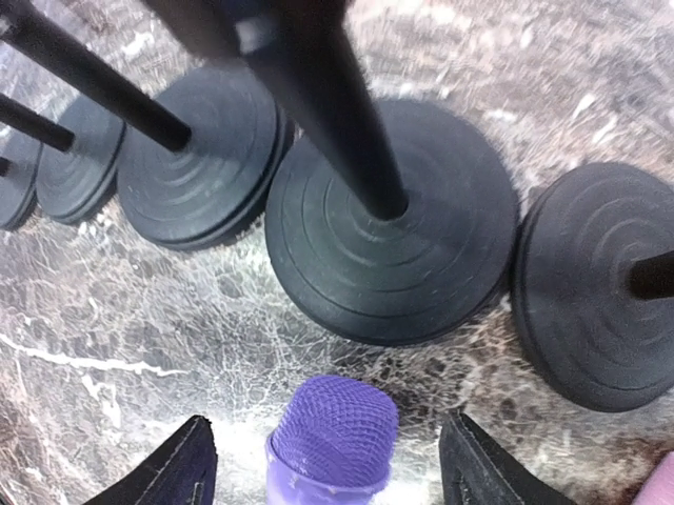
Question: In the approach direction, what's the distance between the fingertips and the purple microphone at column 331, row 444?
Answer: approx. 0.8 cm

